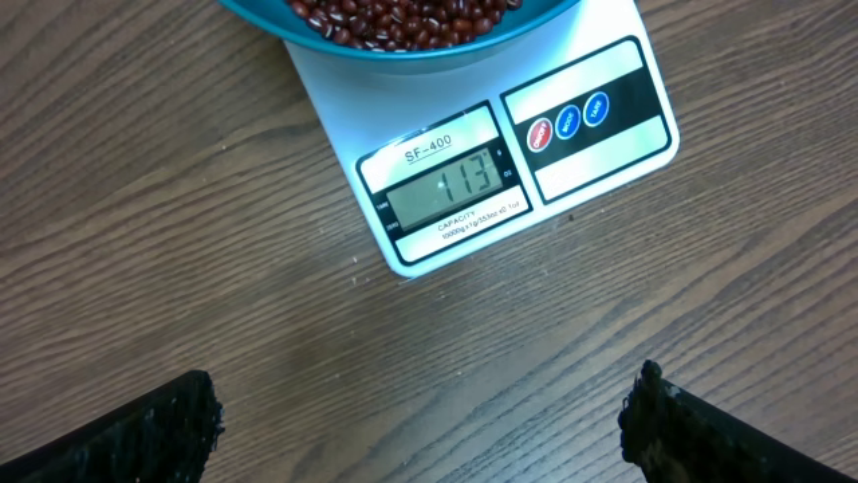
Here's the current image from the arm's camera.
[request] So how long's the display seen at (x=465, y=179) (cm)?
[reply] Roughly 5.2 centimetres
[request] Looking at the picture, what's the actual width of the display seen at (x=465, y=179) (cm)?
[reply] Roughly 2.0 centimetres
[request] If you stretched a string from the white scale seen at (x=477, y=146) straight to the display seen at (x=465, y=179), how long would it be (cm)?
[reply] Roughly 1.6 centimetres
